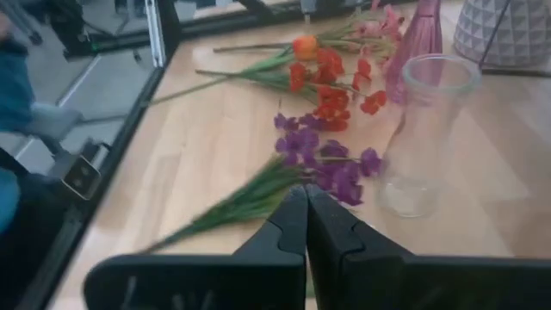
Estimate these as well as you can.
### In order to align with the orange tulip at (305, 43), should the arm translate left or right?
right

### Estimate the sideways and vertical offset of the pink vase from the gripper's line of sight. Answer in mm. Count right and up as positive.
[164, 64]

### Vertically, in the tool's frame, how far is it from the tool tip's line to the orange tulip at (305, 43)? Answer in mm. Use signs: + is up.
64

